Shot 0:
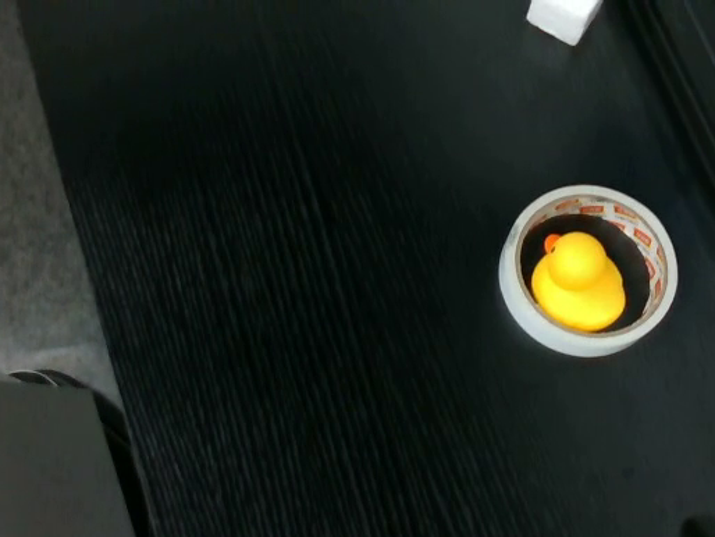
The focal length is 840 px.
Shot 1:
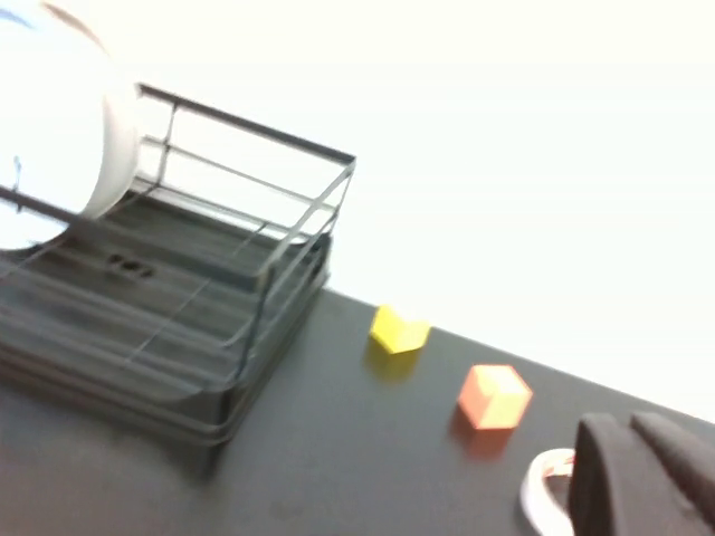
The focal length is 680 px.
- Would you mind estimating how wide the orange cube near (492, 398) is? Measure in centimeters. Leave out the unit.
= 5.6
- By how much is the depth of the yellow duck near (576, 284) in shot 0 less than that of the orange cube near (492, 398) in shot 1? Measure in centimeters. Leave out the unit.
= 12.3
